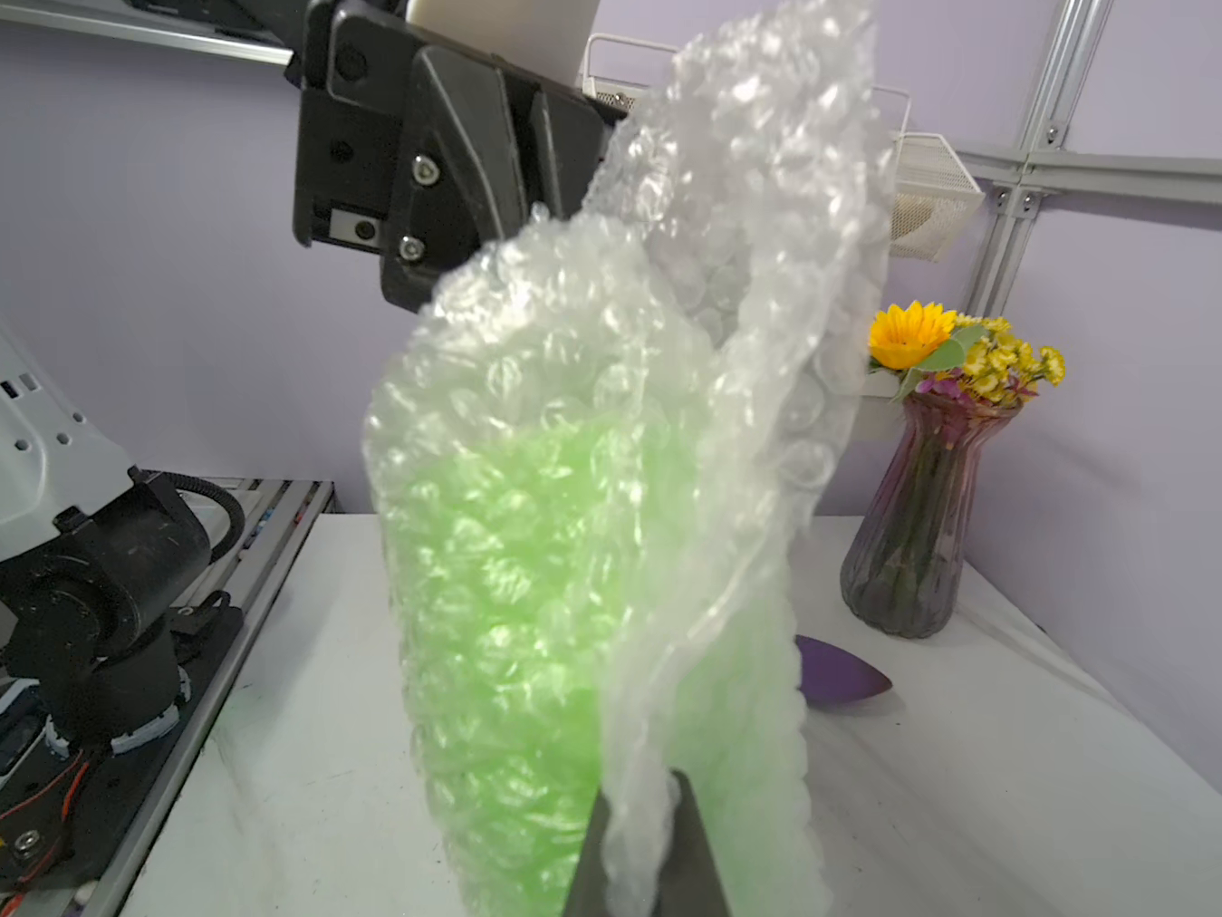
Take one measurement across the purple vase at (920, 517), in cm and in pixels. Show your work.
True span ≈ 21.2 cm
Edges: (883, 632), (958, 402)
Span in the image = √((958 − 883)² + (632 − 402)²) = 242 px
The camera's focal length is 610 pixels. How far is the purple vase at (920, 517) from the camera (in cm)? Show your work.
Distance from the camera = focal length × true span ÷ span in the image = 610 × 21.2 ÷ 242 = 53.4 cm
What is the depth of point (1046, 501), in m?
0.64
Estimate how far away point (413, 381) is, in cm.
10.1
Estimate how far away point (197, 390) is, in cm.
62.6
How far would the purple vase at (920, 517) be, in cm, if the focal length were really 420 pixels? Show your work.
Distance from the camera = focal length × true span ÷ span in the image = 420 × 21.2 ÷ 242 = 36.8 cm
